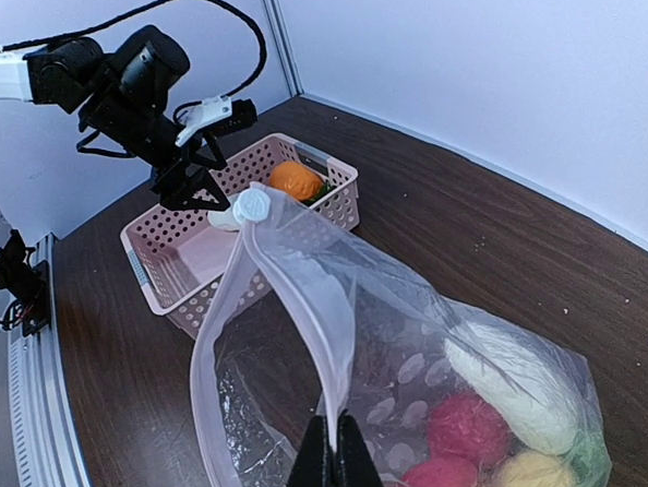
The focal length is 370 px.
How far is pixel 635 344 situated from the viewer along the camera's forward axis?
28.6cm

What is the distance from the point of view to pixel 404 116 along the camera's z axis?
67.3 cm

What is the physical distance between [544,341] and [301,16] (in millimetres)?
796

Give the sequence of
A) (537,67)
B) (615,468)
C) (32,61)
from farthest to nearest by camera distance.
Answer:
(537,67), (32,61), (615,468)

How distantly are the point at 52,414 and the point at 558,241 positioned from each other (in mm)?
715

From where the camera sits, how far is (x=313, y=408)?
340 millimetres

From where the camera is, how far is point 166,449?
33.3 cm

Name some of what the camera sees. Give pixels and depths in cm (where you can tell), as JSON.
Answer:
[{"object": "thin clear zipper strip", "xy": [301, 286]}, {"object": "small white slider", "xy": [252, 204], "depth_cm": 15.8}]

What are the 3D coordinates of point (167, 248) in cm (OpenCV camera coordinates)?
(-24.6, 0.9, 54.8)

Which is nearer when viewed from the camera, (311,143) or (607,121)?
(607,121)

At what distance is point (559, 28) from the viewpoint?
1.104 ft

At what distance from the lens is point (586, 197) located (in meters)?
0.435

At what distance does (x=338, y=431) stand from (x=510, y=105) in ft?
1.742

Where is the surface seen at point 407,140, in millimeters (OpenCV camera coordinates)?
(149, -185, 636)

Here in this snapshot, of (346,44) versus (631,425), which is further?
(346,44)

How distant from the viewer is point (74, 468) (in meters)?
0.321

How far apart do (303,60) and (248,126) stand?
0.543 m

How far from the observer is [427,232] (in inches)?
18.56
